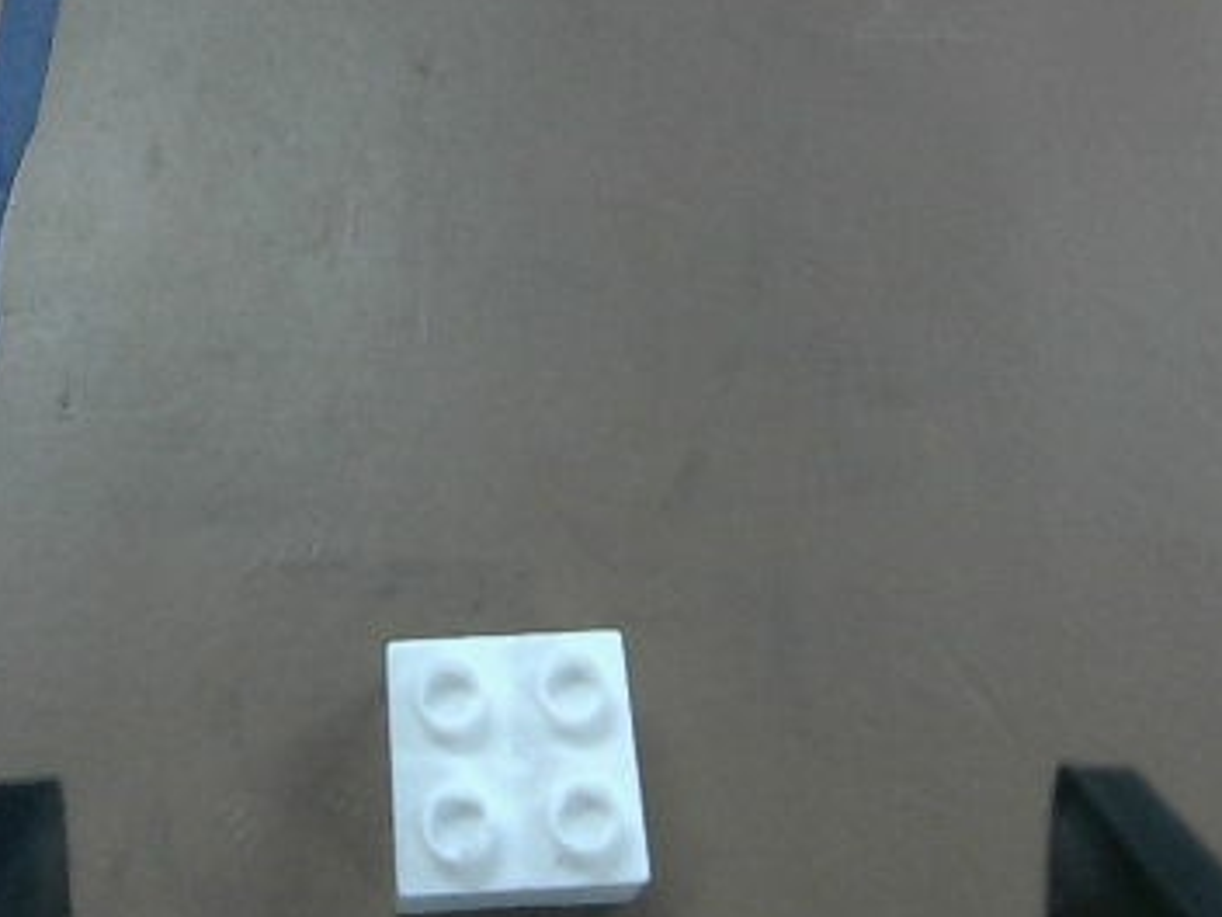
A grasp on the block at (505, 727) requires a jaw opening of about three centimetres.
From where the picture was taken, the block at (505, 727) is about twenty-one centimetres away.
